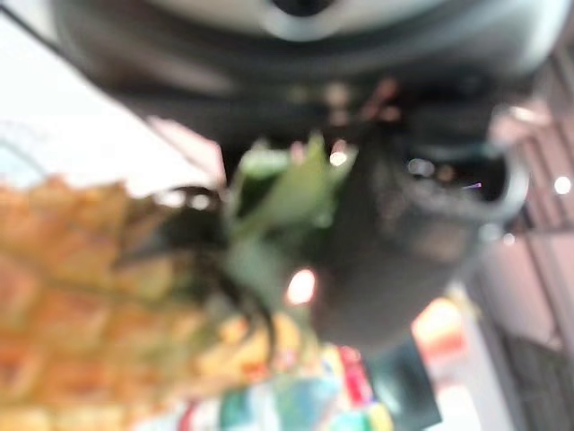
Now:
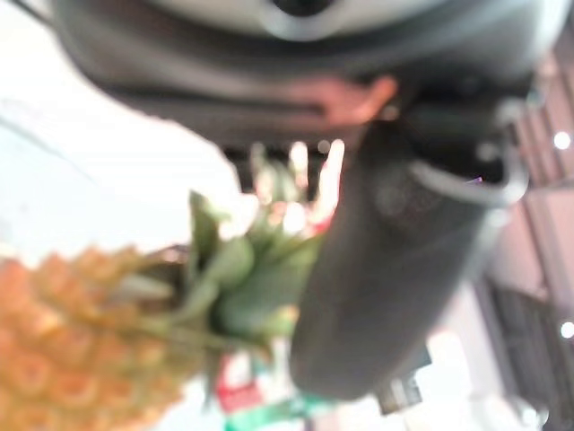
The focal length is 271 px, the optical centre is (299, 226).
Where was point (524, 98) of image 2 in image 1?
on the gripper
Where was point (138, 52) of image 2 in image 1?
on the gripper
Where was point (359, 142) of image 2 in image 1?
on the gripper
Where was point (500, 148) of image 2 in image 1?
on the gripper
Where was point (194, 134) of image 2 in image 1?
on the gripper
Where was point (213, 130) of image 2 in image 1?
on the gripper
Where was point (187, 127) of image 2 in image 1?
on the gripper
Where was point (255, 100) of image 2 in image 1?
on the gripper
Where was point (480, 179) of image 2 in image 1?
on the gripper
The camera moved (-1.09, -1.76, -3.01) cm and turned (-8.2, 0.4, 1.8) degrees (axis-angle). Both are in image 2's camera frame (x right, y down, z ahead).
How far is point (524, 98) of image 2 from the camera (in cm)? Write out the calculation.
Same point in image 1: it moves with the camera, so can't triangulate
Depth by eye ≈ 5.1 cm
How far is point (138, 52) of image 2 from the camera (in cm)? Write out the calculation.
Same point in image 1: it moves with the camera, so can't triangulate
Depth by eye ≈ 4.4 cm
